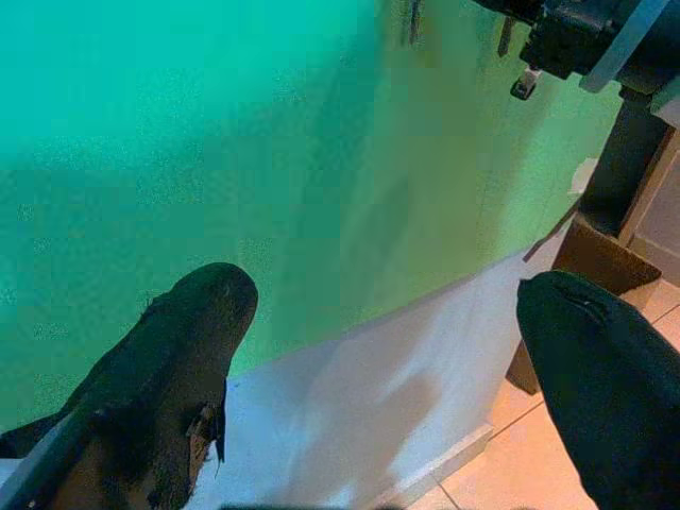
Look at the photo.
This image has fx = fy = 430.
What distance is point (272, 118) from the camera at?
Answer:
25.0 cm from the camera.
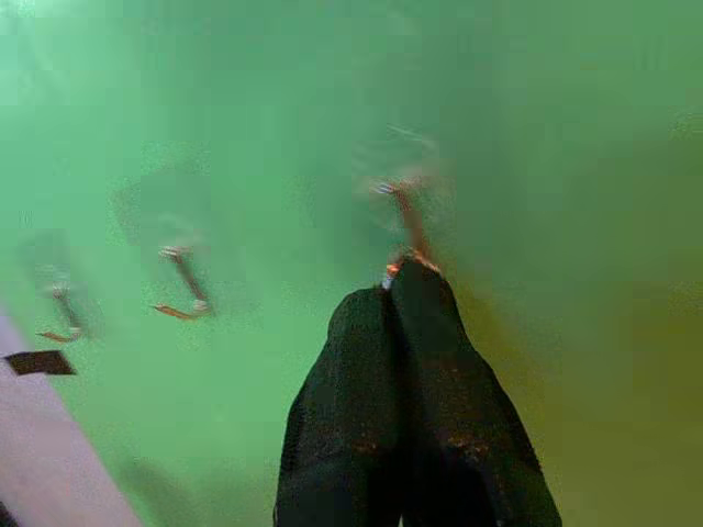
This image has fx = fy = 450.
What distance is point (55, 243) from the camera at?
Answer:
19.0 cm from the camera.
